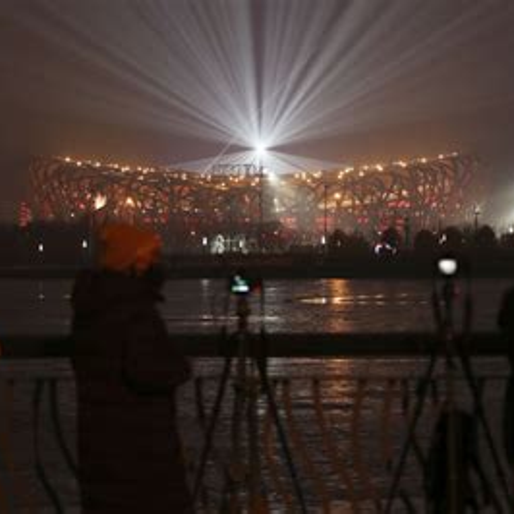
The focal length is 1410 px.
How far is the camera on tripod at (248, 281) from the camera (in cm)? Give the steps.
Endpoints: (228, 283), (263, 283)
Physical size ≈ 15.8 cm
Size in the image = 263 - 228 = 35 px
Depth = focal length * physical size / size in the image = 1410 * 15.8 / 35 = 636.5 cm
